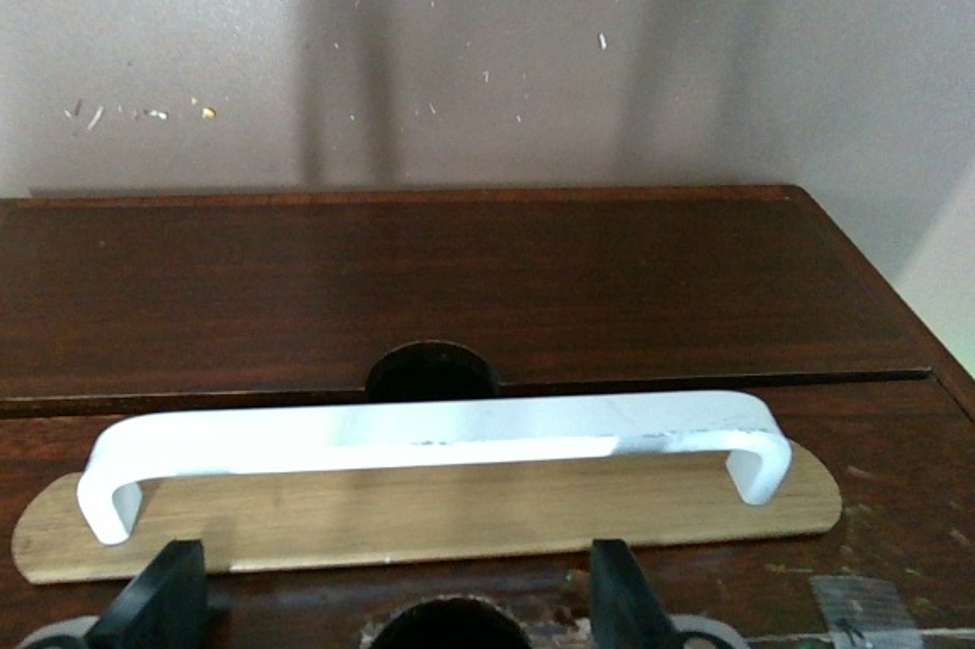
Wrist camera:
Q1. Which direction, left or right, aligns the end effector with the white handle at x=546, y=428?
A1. Right.

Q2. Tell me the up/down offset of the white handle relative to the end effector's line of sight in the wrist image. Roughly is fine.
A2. Up 4 cm.

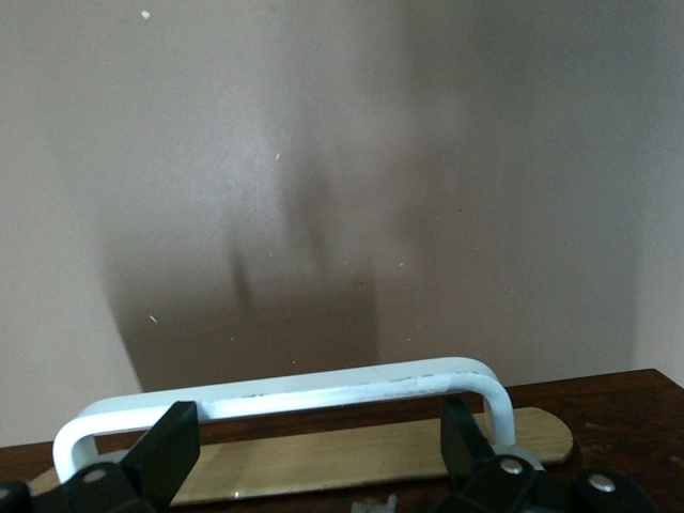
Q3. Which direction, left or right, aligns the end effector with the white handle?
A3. Right.

